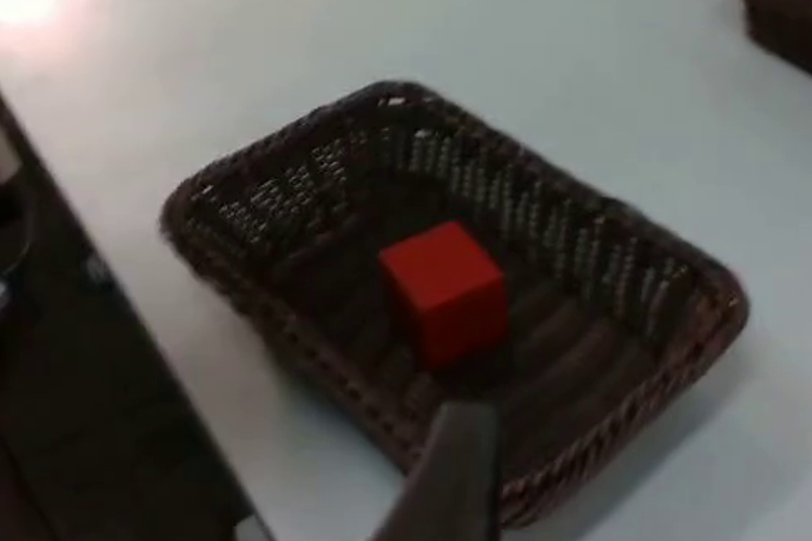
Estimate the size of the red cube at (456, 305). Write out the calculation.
Physical size: about 6.9 cm
Edge pixels: (426, 232), (475, 351)
Size in the image = sqrt((475 - 426)^2 + (351 - 232)^2) = 129 px
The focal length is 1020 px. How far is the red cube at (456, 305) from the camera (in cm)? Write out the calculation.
Distance from the camera = focal length * physical size / size in the image = 1020 * 6.9 / 129 = 54.6 cm
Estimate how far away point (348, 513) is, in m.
0.487
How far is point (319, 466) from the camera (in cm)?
50.8
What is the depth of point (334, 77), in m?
0.775
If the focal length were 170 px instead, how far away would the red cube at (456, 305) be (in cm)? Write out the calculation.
Distance from the camera = focal length * physical size / size in the image = 170 * 6.9 / 129 = 9.1 cm
